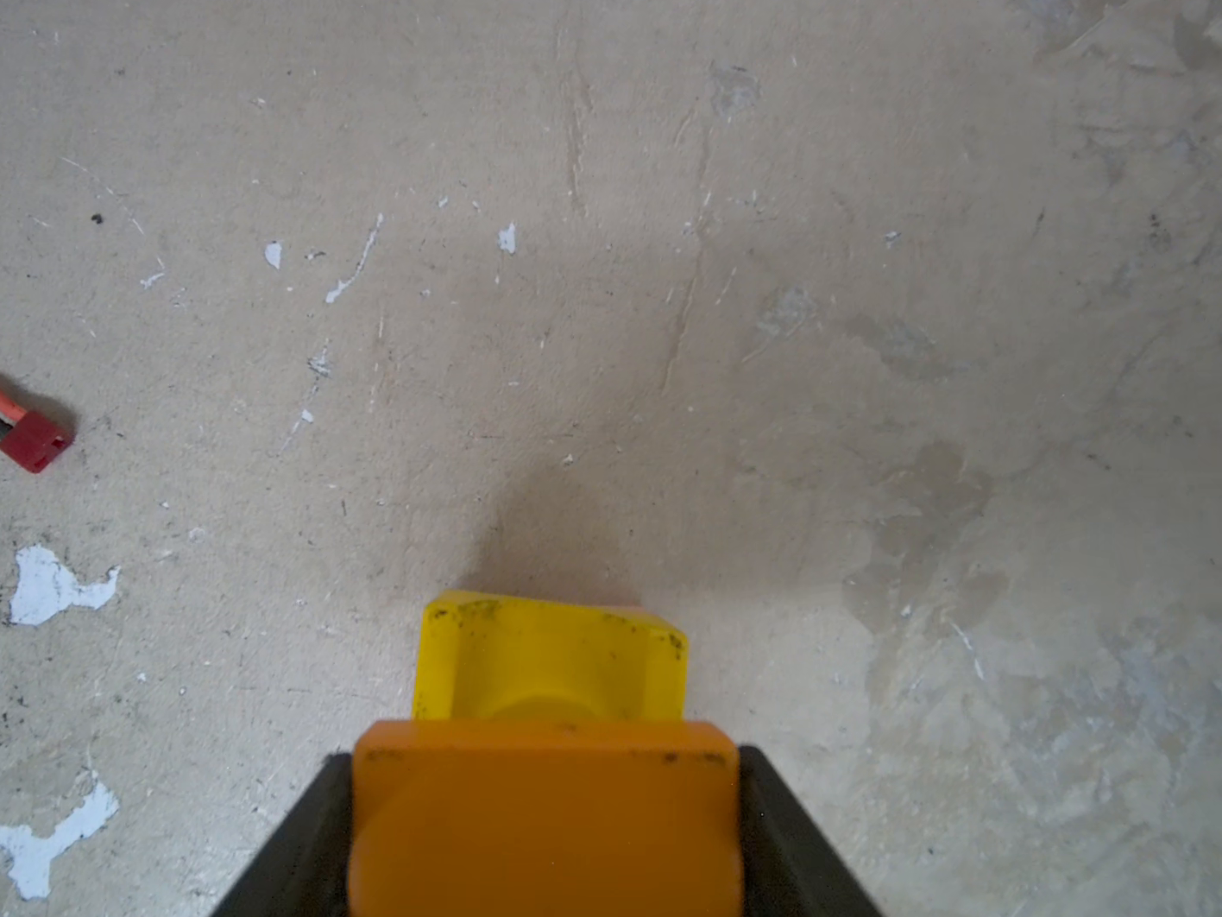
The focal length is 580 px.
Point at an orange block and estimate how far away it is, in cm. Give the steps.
Pixel: (544, 843)
Opposite edges: (353, 840), (738, 845)
Span in pixels = sqrt((738 - 353)**2 + (845 - 840)**2) = 385 px
Physical span ~ 5.4 cm
Depth = focal length * physical span / span in pixels = 580 * 5.4 / 385 = 8.1 cm
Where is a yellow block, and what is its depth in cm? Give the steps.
Pixel: (514, 660)
Opposite edges: (419, 654), (686, 657)
Span in pixels = sqrt((686 - 419)**2 + (657 - 654)**2) = 267 px
Physical span ~ 5.7 cm
Depth = focal length * physical span / span in pixels = 580 * 5.7 / 267 = 12.4 cm
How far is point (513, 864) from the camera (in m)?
0.08
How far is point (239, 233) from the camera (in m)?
0.18
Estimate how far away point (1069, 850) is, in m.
0.17
